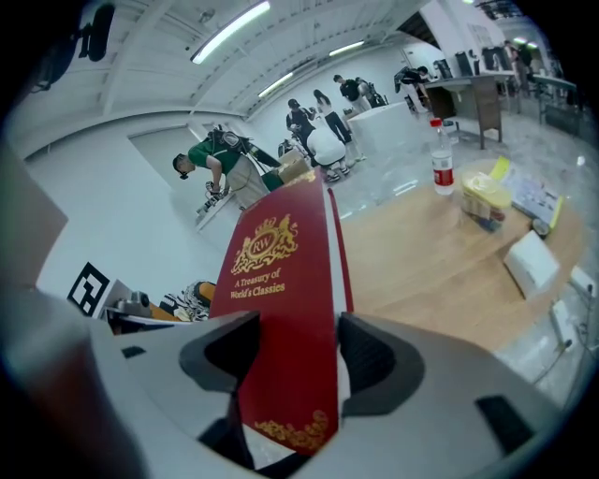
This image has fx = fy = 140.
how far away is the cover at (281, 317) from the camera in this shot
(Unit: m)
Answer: I'd say 0.106 m.
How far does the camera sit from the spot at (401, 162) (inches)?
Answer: 52.3 in.
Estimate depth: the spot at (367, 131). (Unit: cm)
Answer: 170.1 cm, roughly.
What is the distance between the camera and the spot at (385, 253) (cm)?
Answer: Roughly 34.2 cm.
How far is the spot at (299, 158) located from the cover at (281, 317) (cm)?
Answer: 284.5 cm
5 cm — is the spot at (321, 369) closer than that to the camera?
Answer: No
